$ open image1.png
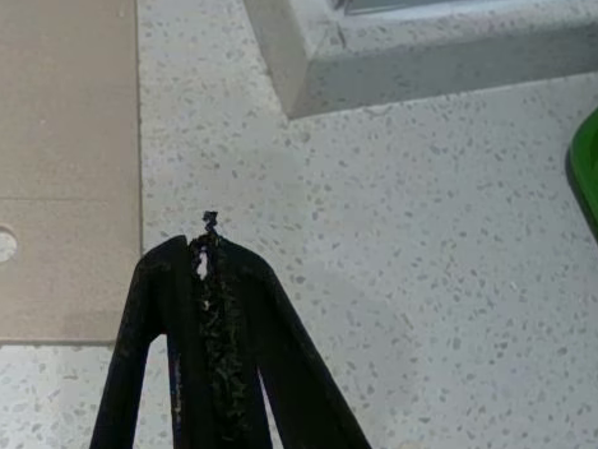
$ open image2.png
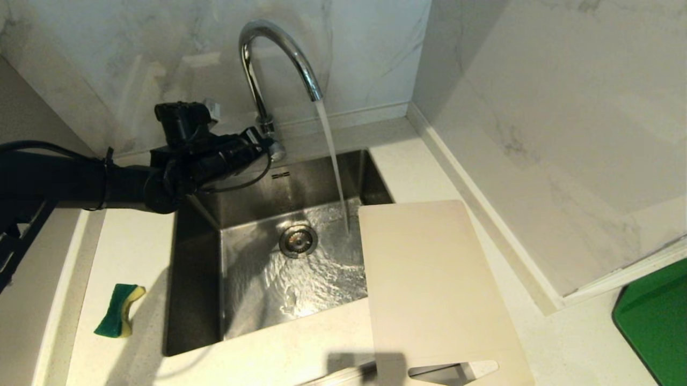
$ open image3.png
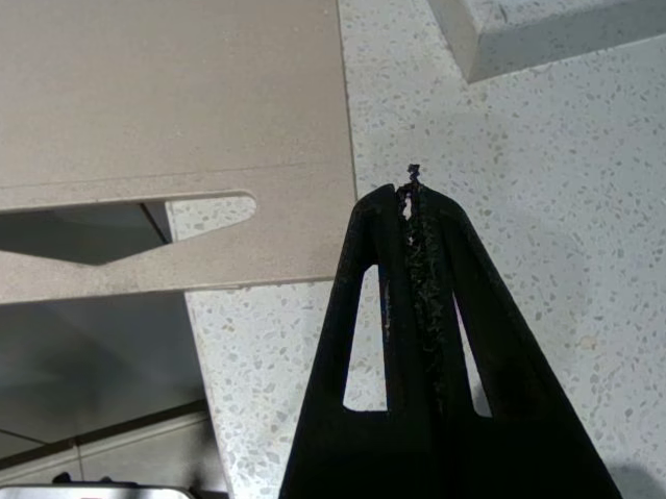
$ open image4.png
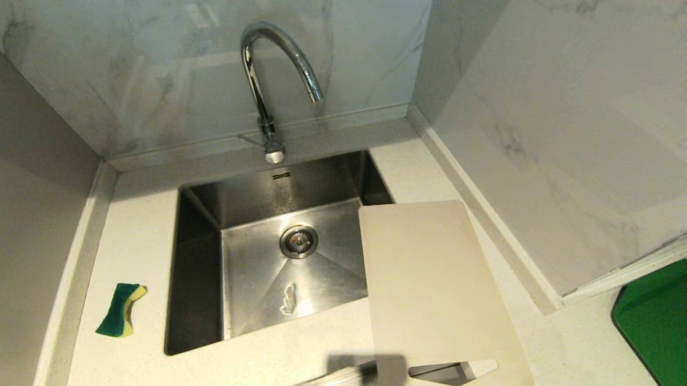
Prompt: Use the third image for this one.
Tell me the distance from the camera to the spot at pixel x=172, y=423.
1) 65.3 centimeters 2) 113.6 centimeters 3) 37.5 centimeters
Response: 2) 113.6 centimeters

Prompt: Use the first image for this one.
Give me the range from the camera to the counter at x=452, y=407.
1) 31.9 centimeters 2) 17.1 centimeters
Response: 1) 31.9 centimeters

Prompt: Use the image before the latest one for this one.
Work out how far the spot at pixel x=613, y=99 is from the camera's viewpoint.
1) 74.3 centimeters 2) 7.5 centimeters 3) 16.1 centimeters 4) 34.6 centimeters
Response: 4) 34.6 centimeters

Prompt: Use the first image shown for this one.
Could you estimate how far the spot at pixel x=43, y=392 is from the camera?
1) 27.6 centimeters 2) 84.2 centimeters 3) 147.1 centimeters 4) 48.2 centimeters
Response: 1) 27.6 centimeters

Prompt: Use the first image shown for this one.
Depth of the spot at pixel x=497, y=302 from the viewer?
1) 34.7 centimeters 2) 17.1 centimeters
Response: 1) 34.7 centimeters

